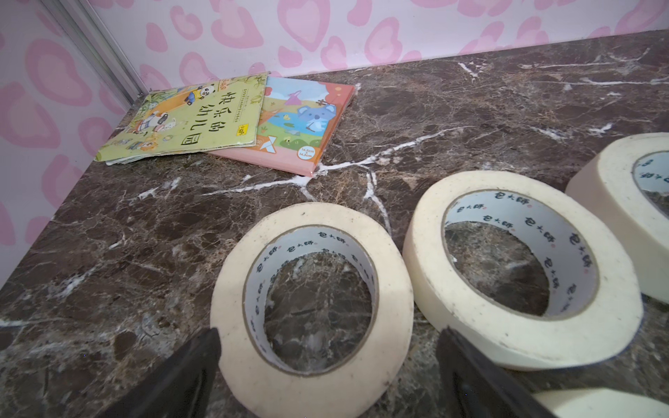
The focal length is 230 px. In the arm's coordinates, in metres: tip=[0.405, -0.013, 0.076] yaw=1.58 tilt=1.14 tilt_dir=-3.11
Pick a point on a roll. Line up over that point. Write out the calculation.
Roll: at (277, 391)
Where the gripper would land: (334, 362)
Error right in the image ~ -0.026 m
Error up in the image ~ -0.015 m
Image right, in the arm's axes = (cos(yaw), sin(yaw)) = (cos(1.58), sin(1.58)) = (-0.009, 1.000)
Image up, in the arm's axes = (-sin(yaw), cos(yaw)) = (-1.000, -0.009)
Move = error right * image right + error up * image up = -0.026 * (-0.009, 1.000) + (-0.015) * (-1.000, -0.009) = (0.015, -0.026) m
Goal = tip + move = (0.405, -0.013) + (0.015, -0.026) = (0.420, -0.039) m
Length of the move = sqrt(0.015**2 + (-0.026)**2) = 0.030 m
Lined up before the move (within 0.02 m)? 0.030 >= 0.02, so no
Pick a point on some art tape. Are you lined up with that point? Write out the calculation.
Art tape: at (602, 402)
Where the gripper would land: (334, 362)
Error right in the image ~ 0.117 m
Error up in the image ~ -0.019 m
Image right, in the arm's axes = (cos(yaw), sin(yaw)) = (cos(1.58), sin(1.58)) = (-0.009, 1.000)
Image up, in the arm's axes = (-sin(yaw), cos(yaw)) = (-1.000, -0.009)
Move = error right * image right + error up * image up = 0.117 * (-0.009, 1.000) + (-0.019) * (-1.000, -0.009) = (0.018, 0.117) m
Goal = tip + move = (0.405, -0.013) + (0.018, 0.117) = (0.423, 0.104) m
Length of the move = sqrt(0.018**2 + 0.117**2) = 0.118 m
Lined up (within 0.02 m)? 0.118 >= 0.02, so no
